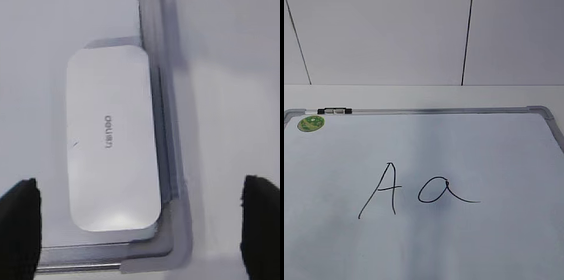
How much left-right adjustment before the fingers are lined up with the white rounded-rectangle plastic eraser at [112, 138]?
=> 1.6 centimetres left
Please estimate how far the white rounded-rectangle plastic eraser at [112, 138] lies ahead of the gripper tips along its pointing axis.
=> 14.6 centimetres
